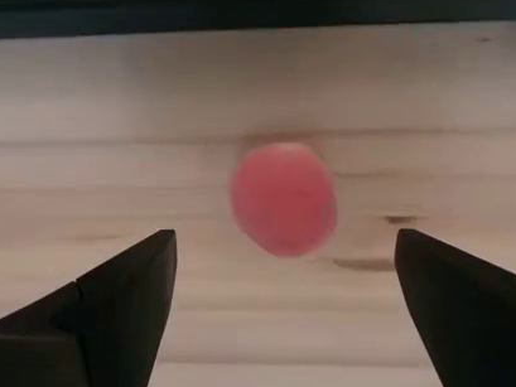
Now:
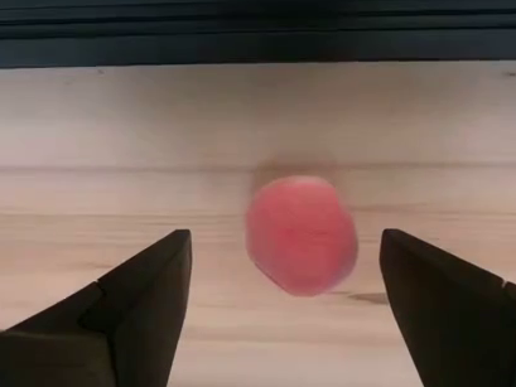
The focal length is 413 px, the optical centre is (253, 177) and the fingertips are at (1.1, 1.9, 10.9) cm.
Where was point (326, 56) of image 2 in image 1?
[319, 20]
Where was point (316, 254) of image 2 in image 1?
[300, 221]
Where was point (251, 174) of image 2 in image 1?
[239, 143]
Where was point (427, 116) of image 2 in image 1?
[406, 83]
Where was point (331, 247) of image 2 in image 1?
[314, 214]
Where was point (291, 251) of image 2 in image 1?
[277, 219]
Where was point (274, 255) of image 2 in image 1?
[260, 223]
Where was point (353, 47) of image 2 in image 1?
[346, 11]
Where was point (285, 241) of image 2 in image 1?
[271, 209]
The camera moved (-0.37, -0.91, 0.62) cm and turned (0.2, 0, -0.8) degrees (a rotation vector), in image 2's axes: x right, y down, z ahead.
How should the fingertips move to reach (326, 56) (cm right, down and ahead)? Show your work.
In image 1: (319, 20)
Lens distortion: small
Without the rotation = (319, 20) rotated by (-0.2, 0, 0.8) degrees = (321, 23)
Shift in y = 23 - 56 = -33 px
Pixels from centre = 23 - 177 = -154 px
Depth = (focal length · move down - pixels from centre · move ahead) / shift = (413 · (-0.91) - (-154) · 0.62) / (-33) = (-375.83 - (-95.48)) / (-33) = -280.35 / (-33) = 8.5 cm
Right of the camera = (x - centre x) · depth / focal length = (326 - 253) · 8.5 / 413 = 1.5 cm
Down from the camera = (y - centre y) · depth / focal length = (56 - 177) · 8.5 / 413 = -2.5 cm
Offset = (right, down, depth) - fingertips = (1.5, -2.5, 8.5) - (1.1, 1.9, 10.9) = (0.4, -4.4, -2.4) cm
Is that point where the fingertips would close? no
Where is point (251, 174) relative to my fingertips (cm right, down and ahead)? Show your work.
In image 1: (239, 143)
Lens distortion: small
Without the rotation = (239, 143) rotated by (-0.2, 0, 0.8) degrees = (239, 144)
Shift in y = 144 - 174 = -30 px
Pixels from centre = 144 - 177 = -33 px
Depth = (focal length · move down - pixels from centre · move ahead) / shift = (413 · (-0.91) - (-33) · 0.62) / (-30) = (-375.83 - (-20.46)) / (-30) = -355.37 / (-30) = 11.8 cm
Right of the camera = (x - centre x) · depth / focal length = (251 - 253) · 11.8 / 413 = -0.1 cm
Down from the camera = (y - centre y) · depth / focal length = (174 - 177) · 11.8 / 413 = -0.1 cm
Offset = (right, down, depth) - fingertips = (-0.1, -0.1, 11.8) - (1.1, 1.9, 10.9) = (-1.2, -2.0, 0.9) cm
Is that point where the fingertips would close? no
